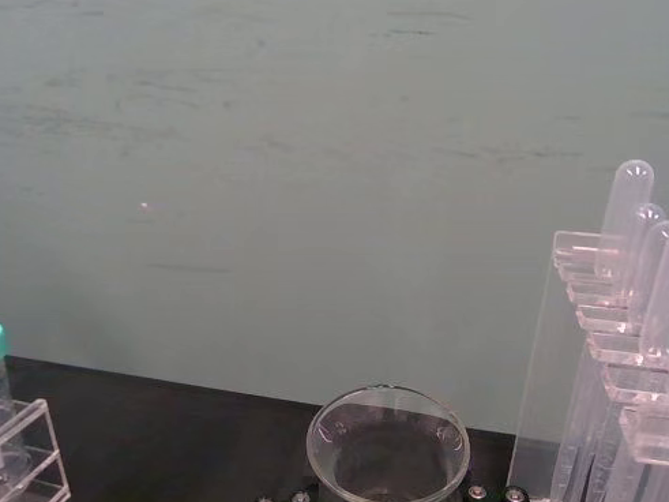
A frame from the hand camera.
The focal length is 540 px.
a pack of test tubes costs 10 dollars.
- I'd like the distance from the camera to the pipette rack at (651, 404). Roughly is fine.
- 15 cm, roughly.
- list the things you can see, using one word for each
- beaker, tubes, racks, table, wall
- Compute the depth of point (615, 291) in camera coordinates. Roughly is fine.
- Roughly 22 cm from the viewpoint.
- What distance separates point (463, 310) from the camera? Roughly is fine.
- Its depth is about 67 cm.
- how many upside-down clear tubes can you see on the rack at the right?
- three tubes
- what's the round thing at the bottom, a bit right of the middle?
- it's a clear glass beaker.
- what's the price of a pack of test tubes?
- a pack of test tubes costs 10 dollars.
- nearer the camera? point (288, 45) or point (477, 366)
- Closer: point (288, 45)
